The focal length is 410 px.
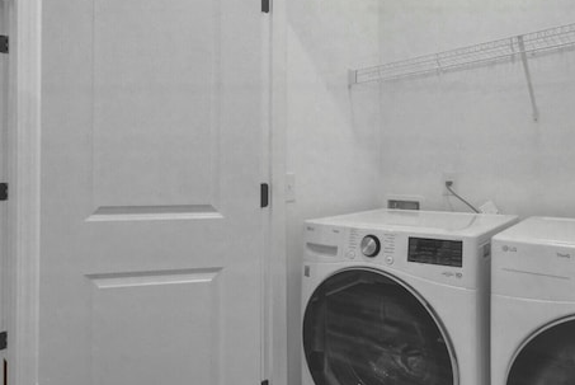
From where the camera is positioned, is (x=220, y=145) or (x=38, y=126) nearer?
(x=220, y=145)

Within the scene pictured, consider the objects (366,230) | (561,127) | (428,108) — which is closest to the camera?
(366,230)

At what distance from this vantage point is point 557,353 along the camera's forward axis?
0.99 meters

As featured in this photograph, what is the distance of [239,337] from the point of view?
1459 millimetres

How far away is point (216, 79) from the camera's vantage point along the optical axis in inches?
55.7

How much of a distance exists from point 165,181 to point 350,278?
0.70 meters

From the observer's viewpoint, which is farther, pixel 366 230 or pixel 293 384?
pixel 293 384

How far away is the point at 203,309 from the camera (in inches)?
56.2

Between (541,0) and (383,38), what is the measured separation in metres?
0.75

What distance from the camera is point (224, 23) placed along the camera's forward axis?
141cm

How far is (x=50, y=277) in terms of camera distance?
4.32 feet

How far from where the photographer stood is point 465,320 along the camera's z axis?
1.16 m

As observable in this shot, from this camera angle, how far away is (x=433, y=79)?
200 centimetres

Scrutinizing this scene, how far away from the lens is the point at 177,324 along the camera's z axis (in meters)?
1.40

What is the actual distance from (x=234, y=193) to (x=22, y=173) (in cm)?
107

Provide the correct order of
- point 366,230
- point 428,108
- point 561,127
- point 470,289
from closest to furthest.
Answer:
point 470,289, point 366,230, point 561,127, point 428,108

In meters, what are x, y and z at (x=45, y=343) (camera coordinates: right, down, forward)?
(-0.75, 0.47, 1.32)

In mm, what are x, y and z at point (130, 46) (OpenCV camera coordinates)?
(-506, -472, 1338)

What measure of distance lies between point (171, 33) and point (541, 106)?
149cm

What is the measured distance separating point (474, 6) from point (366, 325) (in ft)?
5.01

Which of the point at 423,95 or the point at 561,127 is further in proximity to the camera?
the point at 423,95

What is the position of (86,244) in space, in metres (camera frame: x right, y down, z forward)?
(-0.63, 0.16, 1.33)

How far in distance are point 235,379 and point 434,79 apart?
5.26 feet
